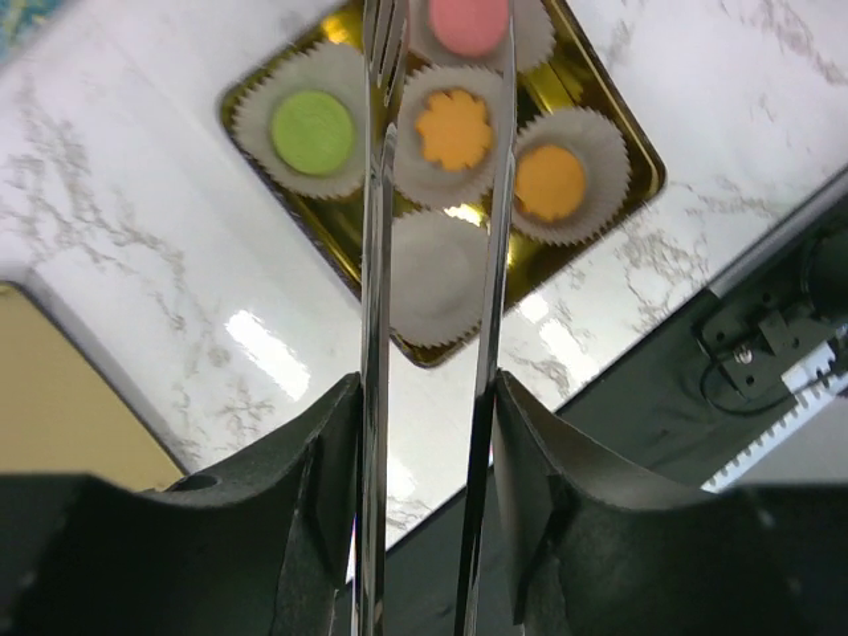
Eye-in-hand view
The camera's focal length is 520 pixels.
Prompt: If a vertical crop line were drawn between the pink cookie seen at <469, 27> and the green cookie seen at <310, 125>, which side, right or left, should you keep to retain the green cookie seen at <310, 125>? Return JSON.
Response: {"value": "left"}

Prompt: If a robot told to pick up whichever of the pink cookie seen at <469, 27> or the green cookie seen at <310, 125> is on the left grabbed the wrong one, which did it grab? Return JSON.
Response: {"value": "the pink cookie"}

